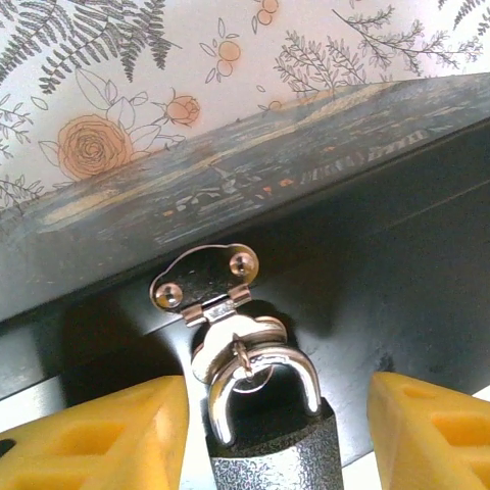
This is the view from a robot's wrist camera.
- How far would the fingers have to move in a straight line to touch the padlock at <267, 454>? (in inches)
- Approximately 0.6 in.
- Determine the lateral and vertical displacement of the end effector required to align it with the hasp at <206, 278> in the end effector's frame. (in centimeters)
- The gripper should go 1.6 cm to the left and 2.7 cm up.
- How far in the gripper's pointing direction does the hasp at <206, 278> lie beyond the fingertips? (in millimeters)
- 6 mm from the fingertips.
